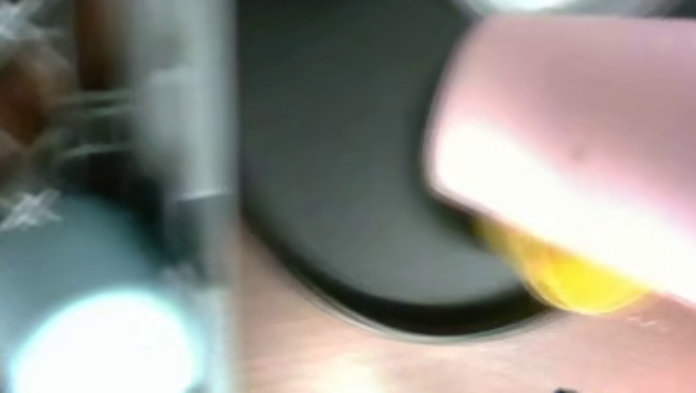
the spot at <227, 120> vs the spot at <513, 311>, which is further away Answer: spot at <513, 311>
What is the depth value of the spot at <169, 107> (centimetres)? Just the number. Answer: 20.8
need distance the spot at <169, 107> to the spot at <588, 12>
I need it in centimetres. Just the number. Answer: 26.2
What's the distance from my viewpoint to the spot at <81, 197> (centimetres)? Just the number. Answer: 24.4
What depth does the camera see the spot at <14, 79> at (centimetres)? Just the number. Answer: 22.7
